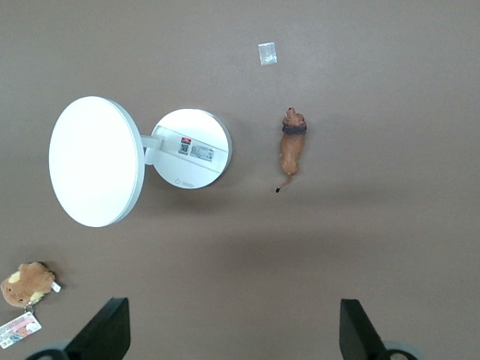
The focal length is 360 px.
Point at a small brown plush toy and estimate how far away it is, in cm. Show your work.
Position in the image: (27, 285)
Edge pixels: (8, 303), (46, 267)
Span in pixels = sqrt((46 - 8)^2 + (303 - 267)^2) = 52 px
Physical span: about 8.4 cm
Depth = focal length * physical span / span in pixels = 360 * 8.4 / 52 = 58.2 cm
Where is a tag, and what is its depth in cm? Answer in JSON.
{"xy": [25, 325], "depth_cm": 62.1}
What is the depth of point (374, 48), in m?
0.513
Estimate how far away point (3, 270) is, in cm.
61.1
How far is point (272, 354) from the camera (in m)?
0.599
